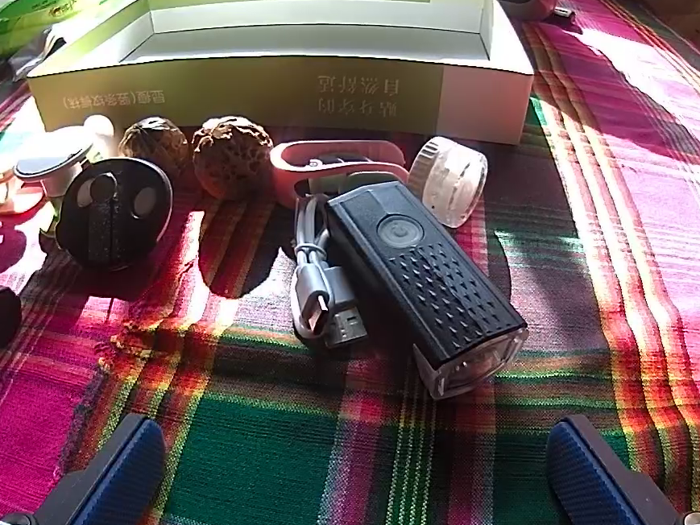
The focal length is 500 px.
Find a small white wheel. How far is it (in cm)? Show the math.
Pixel: (449, 180)
Edge pixels: (411, 163), (480, 198)
Apparent size = √((480 − 411)² + (198 − 163)²) = 77 px
Physical size ≈ 2.5 cm
Depth = focal length × physical size ÷ apparent size = 500 × 2.5 ÷ 77 = 16.2 cm
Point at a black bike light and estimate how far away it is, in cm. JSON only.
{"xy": [428, 285], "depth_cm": 12.2}
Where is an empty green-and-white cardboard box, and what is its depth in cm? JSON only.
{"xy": [291, 92], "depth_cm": 19.8}
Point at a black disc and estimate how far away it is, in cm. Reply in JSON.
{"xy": [113, 221], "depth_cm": 15.3}
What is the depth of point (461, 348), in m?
0.110
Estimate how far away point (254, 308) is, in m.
0.147
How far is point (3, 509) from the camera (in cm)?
9.8
